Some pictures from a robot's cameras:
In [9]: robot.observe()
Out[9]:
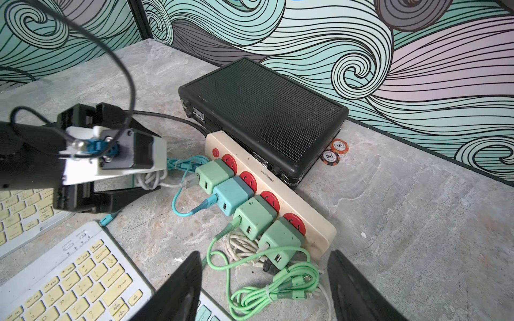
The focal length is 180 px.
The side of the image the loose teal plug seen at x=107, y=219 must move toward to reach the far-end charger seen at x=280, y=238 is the right.
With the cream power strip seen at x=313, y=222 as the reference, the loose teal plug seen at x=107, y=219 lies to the left in the picture.
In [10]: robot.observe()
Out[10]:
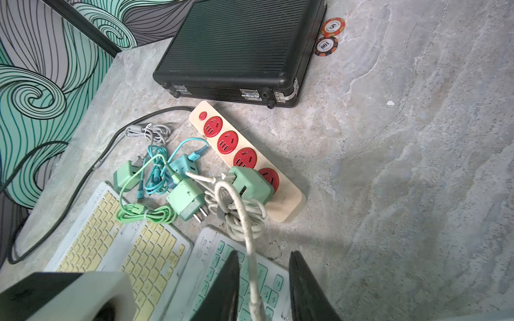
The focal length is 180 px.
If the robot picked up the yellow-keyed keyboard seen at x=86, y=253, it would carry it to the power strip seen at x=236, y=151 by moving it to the right in the frame.
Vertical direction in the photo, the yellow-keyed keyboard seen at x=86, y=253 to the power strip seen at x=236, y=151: up.
